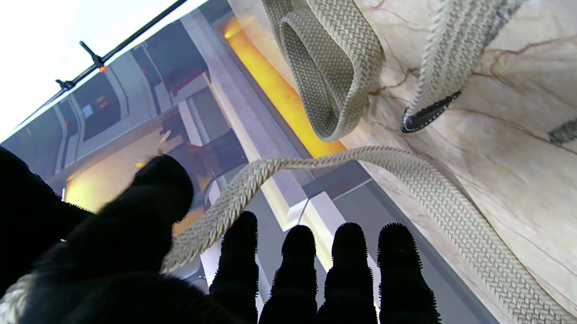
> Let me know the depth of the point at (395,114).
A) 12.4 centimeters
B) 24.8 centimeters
B
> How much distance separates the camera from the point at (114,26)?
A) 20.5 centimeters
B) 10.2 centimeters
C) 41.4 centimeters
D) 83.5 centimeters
D
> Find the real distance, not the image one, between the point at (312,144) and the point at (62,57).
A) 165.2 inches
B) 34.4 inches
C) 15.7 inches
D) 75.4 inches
B
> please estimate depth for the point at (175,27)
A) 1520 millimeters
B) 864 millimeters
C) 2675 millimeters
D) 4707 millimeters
B
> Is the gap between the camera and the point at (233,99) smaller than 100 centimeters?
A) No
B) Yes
B
